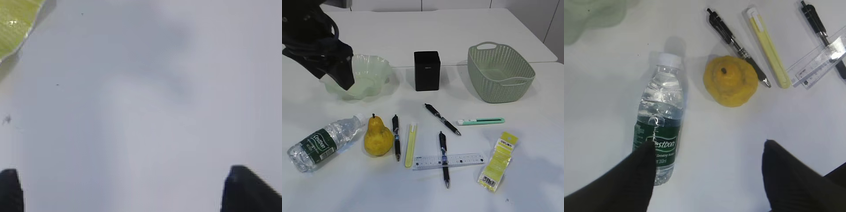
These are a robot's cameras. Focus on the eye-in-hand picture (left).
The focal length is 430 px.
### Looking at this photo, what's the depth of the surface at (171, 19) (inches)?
13.4 inches

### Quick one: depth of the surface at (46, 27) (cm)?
34.2 centimeters

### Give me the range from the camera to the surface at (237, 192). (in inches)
4.2 inches

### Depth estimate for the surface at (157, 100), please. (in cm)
34.4 centimeters

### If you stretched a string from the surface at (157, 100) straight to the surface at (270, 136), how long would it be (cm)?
9.2 centimeters

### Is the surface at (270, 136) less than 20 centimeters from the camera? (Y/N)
N

